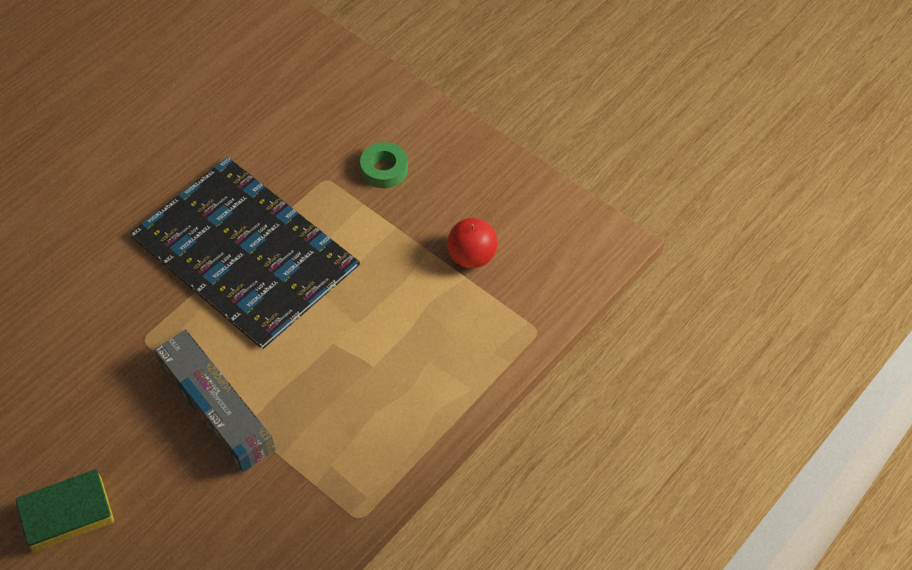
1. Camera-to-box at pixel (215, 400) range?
1.46 m
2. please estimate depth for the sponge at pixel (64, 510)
1.41 m
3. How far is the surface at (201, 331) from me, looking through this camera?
1.56 m
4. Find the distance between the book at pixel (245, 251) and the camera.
1.61 m
